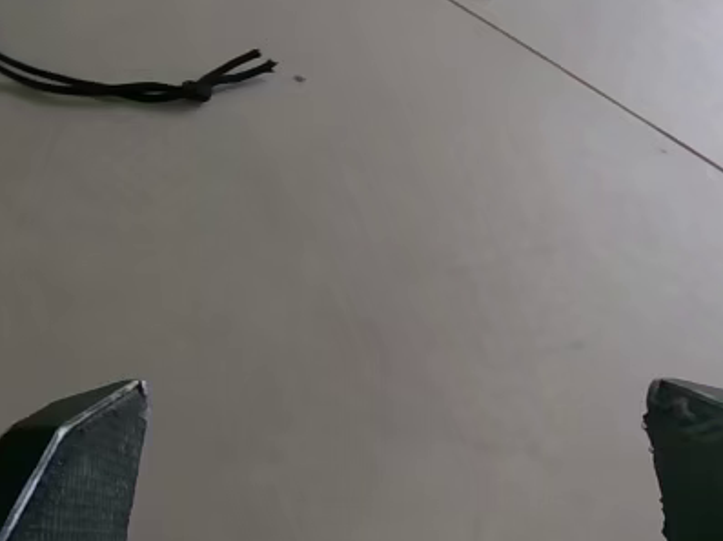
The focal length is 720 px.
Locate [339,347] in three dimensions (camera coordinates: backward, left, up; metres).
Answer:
(-0.178, 0.006, -0.019)

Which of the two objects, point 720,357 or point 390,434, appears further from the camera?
point 720,357

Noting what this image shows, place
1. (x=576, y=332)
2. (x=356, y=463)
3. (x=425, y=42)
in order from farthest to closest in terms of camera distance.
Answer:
(x=425, y=42) > (x=576, y=332) > (x=356, y=463)

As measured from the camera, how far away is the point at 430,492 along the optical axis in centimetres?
16.2

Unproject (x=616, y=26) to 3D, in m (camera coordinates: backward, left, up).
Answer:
(-0.299, -0.101, 0.096)

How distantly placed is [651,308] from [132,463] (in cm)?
17.1

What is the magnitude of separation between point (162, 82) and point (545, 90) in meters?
0.13

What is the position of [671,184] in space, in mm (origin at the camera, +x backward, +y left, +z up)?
(-254, -106, 29)

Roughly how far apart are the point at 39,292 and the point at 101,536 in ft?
0.33

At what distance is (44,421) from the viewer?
7.4cm

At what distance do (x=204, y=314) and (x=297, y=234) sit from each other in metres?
0.04

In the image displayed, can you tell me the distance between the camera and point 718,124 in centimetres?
28.1

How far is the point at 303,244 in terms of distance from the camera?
0.19 m

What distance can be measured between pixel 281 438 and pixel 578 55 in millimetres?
196

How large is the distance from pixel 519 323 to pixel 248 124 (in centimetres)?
9.6

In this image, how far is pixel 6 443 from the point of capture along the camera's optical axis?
69 millimetres

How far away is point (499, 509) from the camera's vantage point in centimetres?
16.4

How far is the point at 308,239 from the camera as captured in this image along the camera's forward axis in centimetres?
19.5

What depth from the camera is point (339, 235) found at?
199mm

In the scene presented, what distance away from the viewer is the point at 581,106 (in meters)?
0.27

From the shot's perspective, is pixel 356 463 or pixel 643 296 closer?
pixel 356 463

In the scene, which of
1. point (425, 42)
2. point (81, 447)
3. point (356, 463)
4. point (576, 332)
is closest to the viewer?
point (81, 447)

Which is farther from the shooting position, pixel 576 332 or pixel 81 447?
pixel 576 332
